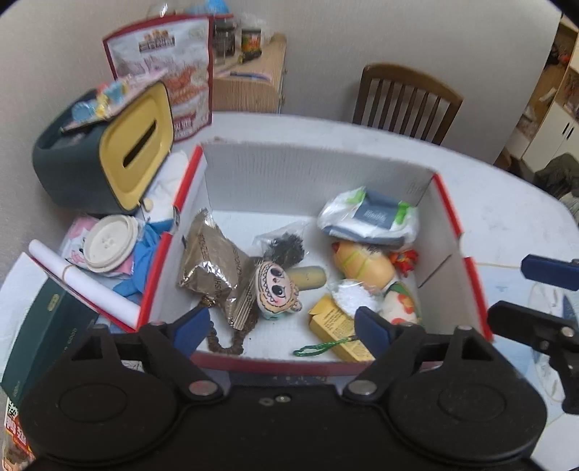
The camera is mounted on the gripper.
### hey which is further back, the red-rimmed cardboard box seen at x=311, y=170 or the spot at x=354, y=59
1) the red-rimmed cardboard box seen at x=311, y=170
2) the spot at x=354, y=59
2)

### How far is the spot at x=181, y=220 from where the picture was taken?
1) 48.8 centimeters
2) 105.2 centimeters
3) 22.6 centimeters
3)

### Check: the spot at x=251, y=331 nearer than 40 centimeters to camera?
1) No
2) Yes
2)

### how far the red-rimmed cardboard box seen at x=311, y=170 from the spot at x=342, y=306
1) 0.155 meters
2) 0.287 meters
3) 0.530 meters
1)

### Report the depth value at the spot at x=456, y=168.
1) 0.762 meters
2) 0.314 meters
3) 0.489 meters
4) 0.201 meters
3)

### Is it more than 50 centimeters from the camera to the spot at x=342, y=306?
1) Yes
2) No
2)

